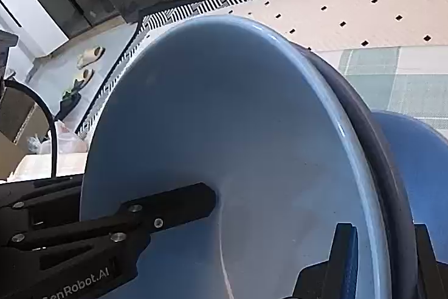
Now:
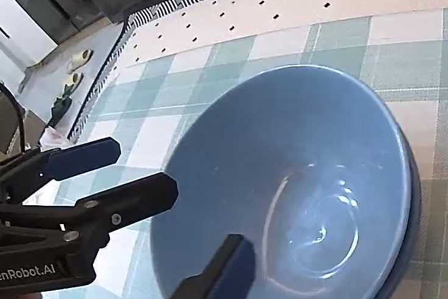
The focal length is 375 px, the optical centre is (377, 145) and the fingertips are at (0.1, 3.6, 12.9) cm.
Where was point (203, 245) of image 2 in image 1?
[231, 254]
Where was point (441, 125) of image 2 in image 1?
out of view
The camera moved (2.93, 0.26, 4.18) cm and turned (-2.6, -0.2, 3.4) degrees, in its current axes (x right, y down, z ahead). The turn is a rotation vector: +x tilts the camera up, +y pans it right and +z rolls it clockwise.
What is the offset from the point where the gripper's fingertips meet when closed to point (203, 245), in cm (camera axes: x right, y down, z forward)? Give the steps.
In image 1: (231, 254)
Lens distortion: too large to triangulate
Estimated depth: about 24.6 cm
Right of the camera: about -12.7 cm
Down from the camera: about 7.3 cm
Offset = (right, down, depth) - fingertips = (-12.7, 7.3, 24.6) - (0.1, 3.6, 12.9) = (-12.8, 3.7, 11.7) cm
Between the fingers? no
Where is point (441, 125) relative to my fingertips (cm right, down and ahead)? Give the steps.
In image 1: out of view, so can't triangulate
Estimated depth: about 32.4 cm
Right of the camera = (x - centre x) * depth / focal length = (441 - 377) * 32.4 / 375 = 5.5 cm
Down from the camera = (y - centre y) * depth / focal length = (125 - 145) * 32.4 / 375 = -1.7 cm
Offset = (right, down, depth) - fingertips = (5.5, -1.7, 32.4) - (0.1, 3.6, 12.9) = (5.4, -5.3, 19.5) cm
Between the fingers? no
